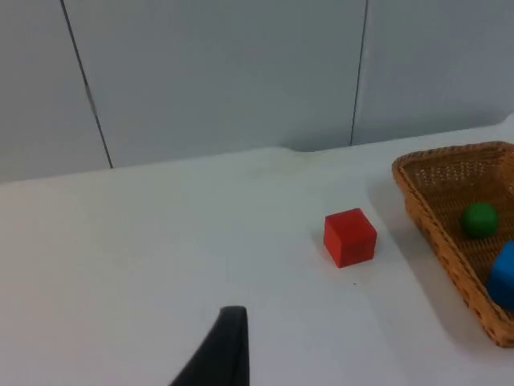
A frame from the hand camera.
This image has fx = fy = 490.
The depth of the block near <350, 235> is 58.3 centimetres.
The depth of the basket is 68.6 centimetres.
The depth of the green ball is 59.7 centimetres.
Straight-line distance, the green ball near <479, 220> to the basket near <439, 181>: 10.3 centimetres.
